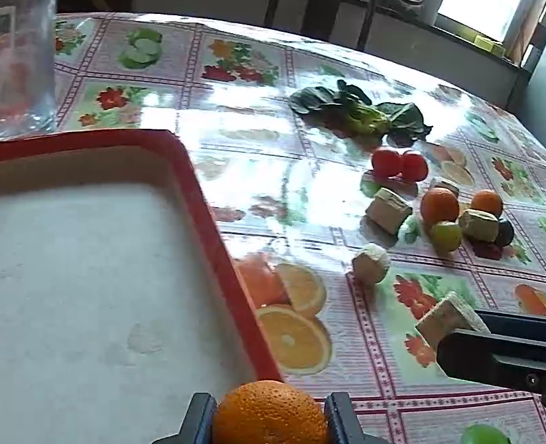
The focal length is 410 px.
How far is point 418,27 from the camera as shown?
1.545 m

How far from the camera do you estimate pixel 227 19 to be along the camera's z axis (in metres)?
1.491

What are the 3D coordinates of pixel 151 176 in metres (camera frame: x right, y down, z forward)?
(-0.091, -0.037, 0.298)

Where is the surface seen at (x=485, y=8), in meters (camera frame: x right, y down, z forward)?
(0.993, -1.074, 1.574)

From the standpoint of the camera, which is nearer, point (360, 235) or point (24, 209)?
point (24, 209)

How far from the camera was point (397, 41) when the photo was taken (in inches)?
61.72

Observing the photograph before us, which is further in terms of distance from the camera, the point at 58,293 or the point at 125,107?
the point at 125,107

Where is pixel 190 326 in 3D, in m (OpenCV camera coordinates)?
(-0.043, 0.054, 0.205)

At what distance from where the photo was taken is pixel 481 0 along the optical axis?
1556 millimetres

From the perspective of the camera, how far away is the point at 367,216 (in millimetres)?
334

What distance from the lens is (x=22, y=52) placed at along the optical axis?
0.263 meters

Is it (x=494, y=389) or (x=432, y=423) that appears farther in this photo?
(x=494, y=389)

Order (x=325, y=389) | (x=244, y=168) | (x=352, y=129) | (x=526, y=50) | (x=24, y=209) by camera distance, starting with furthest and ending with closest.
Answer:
(x=526, y=50), (x=352, y=129), (x=244, y=168), (x=24, y=209), (x=325, y=389)

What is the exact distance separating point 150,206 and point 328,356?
0.509ft

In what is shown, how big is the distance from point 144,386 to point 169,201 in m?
0.143

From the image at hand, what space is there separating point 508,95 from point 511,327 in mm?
1993

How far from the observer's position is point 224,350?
19.7cm

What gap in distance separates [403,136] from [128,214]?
0.348 meters

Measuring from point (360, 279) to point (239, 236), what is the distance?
85 mm

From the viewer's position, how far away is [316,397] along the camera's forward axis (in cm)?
18.9

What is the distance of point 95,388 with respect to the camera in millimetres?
164

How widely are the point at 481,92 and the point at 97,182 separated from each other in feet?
6.228

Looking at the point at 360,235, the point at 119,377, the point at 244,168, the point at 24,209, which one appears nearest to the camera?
the point at 119,377
